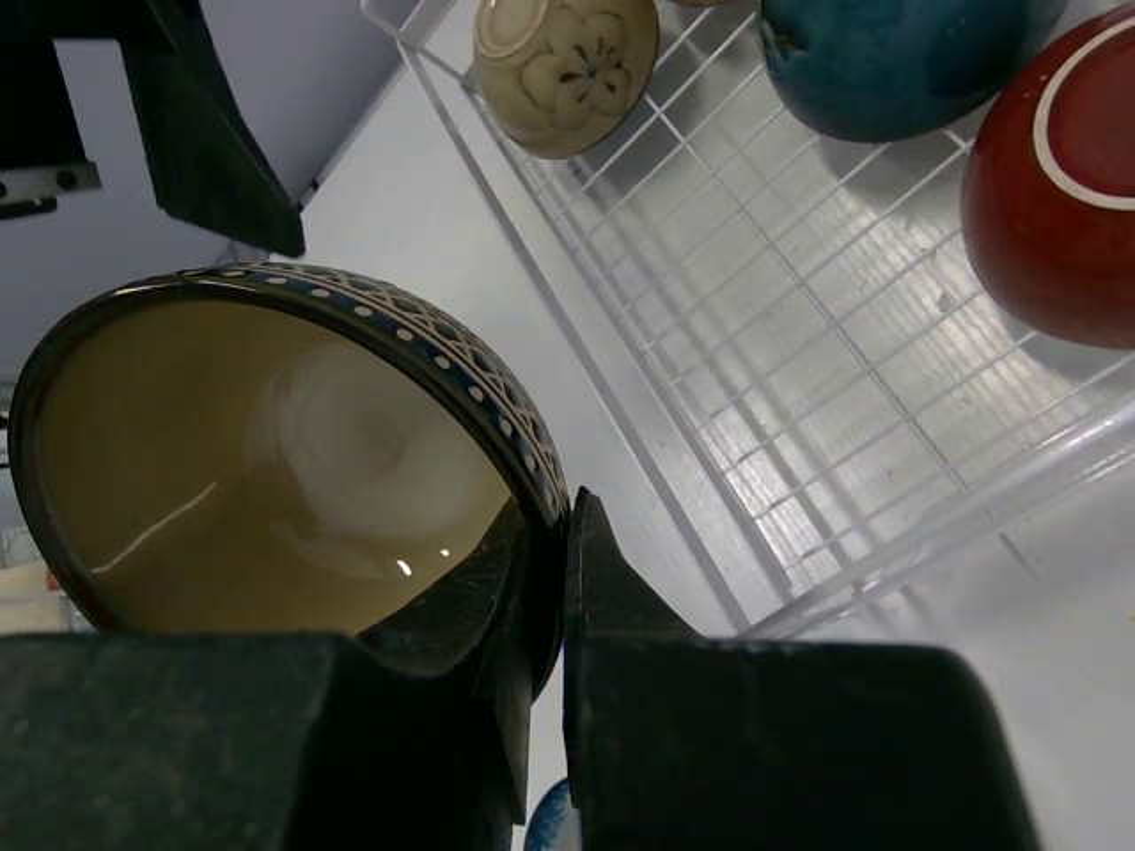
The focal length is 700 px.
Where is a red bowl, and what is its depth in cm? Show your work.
Position in the image: (1050, 181)
Edge pixels: (1048, 48), (1048, 332)
Size in the image = 332 − 48 = 284 px
Actual size ≈ 9.5 cm
Depth = focal length × actual size / size in the image = 700 × 9.5 / 284 = 23.4 cm
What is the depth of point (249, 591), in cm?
16.7
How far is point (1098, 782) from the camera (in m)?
0.27
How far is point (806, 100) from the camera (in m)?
0.30
